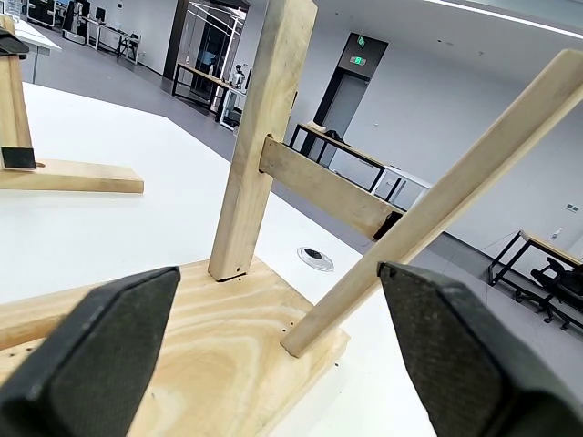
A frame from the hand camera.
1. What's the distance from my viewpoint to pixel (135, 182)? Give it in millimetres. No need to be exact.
Roughly 335 millimeters.
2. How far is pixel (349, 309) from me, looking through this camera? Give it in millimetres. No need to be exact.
Roughly 165 millimeters.
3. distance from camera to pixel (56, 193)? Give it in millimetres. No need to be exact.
Roughly 284 millimeters.
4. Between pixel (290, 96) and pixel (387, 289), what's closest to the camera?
Pixel (387, 289).
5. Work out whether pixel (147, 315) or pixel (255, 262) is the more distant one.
Pixel (255, 262).
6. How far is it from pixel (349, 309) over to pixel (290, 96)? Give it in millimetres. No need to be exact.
Roughly 146 millimeters.
